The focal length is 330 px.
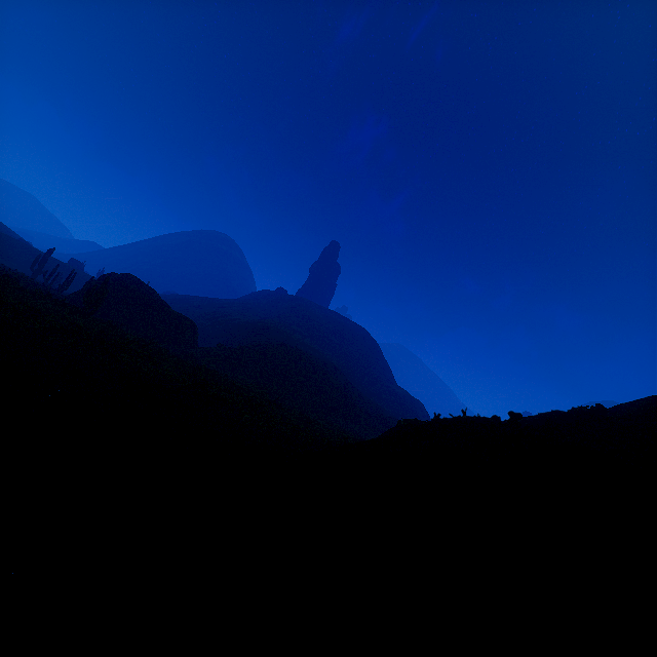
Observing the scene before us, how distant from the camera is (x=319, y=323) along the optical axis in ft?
245

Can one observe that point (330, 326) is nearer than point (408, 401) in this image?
No

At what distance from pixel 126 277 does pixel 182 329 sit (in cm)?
781

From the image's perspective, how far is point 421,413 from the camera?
68812 mm

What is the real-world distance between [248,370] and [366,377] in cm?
3695

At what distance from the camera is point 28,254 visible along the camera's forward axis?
58.0 meters

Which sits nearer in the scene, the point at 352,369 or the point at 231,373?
the point at 231,373

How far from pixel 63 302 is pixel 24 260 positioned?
175ft

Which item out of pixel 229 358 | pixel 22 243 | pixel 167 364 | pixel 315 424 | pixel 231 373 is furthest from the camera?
pixel 22 243

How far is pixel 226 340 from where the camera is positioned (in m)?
50.1

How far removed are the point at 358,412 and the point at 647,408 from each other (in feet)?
96.5

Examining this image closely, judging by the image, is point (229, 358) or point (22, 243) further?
point (22, 243)

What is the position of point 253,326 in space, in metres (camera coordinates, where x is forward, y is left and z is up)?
(52.62, 12.09, 0.25)

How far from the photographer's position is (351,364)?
65938 mm

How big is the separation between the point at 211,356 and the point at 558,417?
92.2 feet

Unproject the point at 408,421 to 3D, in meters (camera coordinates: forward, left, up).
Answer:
(14.55, -3.52, -4.12)

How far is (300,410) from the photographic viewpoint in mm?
27234

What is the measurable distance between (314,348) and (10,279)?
43598mm

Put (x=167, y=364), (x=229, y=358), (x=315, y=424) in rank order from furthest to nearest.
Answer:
(x=229, y=358) → (x=315, y=424) → (x=167, y=364)

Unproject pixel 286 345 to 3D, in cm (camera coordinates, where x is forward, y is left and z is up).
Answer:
(4344, 550, -224)

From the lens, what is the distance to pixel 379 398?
62.1 metres

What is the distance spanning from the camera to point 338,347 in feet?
228

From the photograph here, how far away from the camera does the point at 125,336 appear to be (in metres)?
20.9
